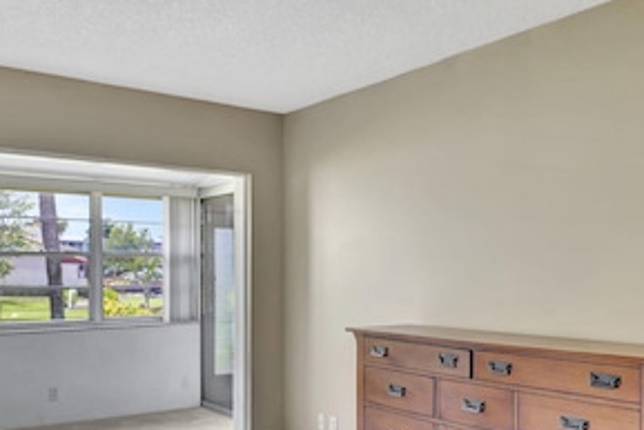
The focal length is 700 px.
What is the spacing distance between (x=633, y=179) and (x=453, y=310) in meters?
1.29

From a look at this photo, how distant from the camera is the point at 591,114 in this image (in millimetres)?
3299

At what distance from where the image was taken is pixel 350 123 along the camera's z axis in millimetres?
4849

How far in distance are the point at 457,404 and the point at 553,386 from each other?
54 centimetres

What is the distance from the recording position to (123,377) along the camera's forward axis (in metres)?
6.57

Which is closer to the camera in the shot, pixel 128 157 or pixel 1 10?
pixel 1 10

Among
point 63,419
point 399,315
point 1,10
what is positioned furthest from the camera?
point 63,419

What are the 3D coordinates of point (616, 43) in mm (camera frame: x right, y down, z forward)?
(1323, -759, 3218)

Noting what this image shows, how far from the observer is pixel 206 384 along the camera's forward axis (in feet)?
23.0

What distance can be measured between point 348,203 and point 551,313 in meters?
1.80

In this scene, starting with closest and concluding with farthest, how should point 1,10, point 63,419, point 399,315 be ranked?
point 1,10, point 399,315, point 63,419

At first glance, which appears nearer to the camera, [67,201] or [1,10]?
[1,10]

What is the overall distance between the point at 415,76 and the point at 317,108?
3.33ft

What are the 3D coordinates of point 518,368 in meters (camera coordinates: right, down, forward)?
(0.84, 0.66, 2.93)

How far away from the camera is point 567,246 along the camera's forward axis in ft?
11.0

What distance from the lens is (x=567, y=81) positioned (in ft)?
11.2

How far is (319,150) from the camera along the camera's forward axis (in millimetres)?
5131

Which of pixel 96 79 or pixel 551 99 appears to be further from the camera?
pixel 96 79

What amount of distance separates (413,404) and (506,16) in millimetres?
1941

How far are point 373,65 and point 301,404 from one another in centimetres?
250

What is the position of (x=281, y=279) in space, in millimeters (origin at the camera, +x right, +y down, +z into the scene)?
(-310, 516, 5419)

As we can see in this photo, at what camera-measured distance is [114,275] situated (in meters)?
6.95

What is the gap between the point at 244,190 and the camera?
17.5 feet
